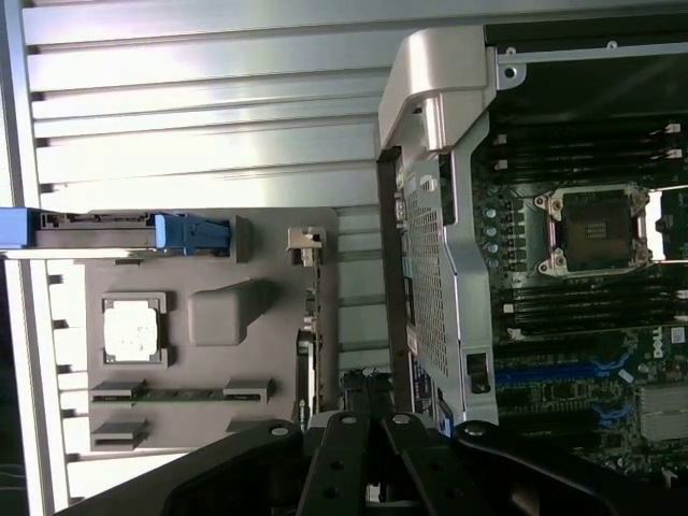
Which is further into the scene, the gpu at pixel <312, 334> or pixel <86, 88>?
Pixel <86, 88>

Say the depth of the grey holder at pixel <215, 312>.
22.5 centimetres

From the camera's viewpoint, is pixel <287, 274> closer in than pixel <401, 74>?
No

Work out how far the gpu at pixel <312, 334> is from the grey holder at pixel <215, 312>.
9.7 centimetres

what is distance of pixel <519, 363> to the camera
35.5 centimetres

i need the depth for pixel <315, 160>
36.8 centimetres

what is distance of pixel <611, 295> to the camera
35.4 centimetres

